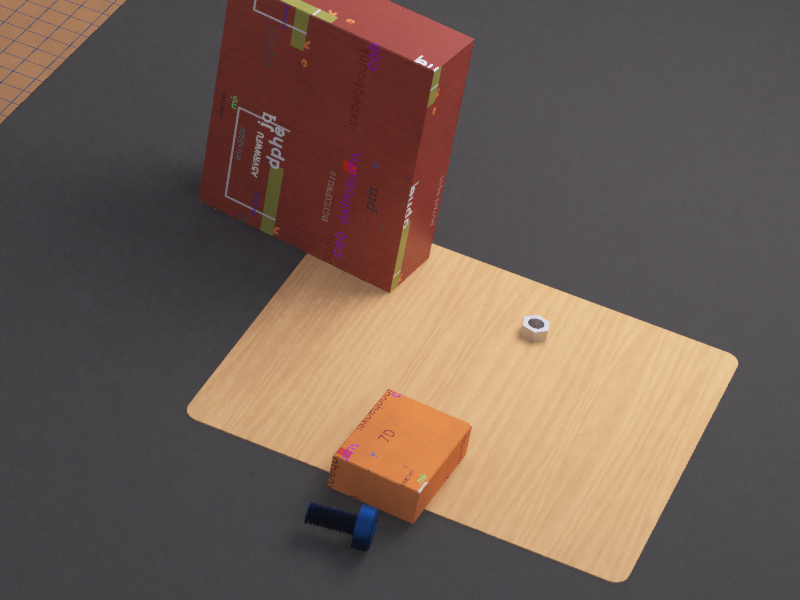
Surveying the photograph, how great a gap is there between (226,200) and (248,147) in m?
0.06

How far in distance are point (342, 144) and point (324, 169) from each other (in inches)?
1.17

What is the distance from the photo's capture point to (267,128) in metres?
2.10

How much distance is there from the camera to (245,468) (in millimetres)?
1931

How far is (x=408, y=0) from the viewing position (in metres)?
2.46

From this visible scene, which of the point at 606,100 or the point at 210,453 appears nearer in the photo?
the point at 210,453

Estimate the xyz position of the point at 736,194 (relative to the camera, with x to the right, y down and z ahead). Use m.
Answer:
(0.272, -0.085, 2.297)

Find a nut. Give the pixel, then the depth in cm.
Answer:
[535, 328], 210.7 cm

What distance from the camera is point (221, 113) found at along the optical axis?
83.24 inches

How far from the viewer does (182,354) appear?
201.8 centimetres

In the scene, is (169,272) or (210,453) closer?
(210,453)

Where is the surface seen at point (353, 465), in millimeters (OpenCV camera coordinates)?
(-31, 111, 1908)

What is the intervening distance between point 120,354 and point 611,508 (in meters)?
0.36

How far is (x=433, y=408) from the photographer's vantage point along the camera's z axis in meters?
1.97

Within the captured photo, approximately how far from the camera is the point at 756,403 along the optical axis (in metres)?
2.08

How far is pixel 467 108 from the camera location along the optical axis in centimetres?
233.4

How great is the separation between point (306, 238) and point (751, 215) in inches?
15.04

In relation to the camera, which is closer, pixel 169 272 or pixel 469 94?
pixel 169 272
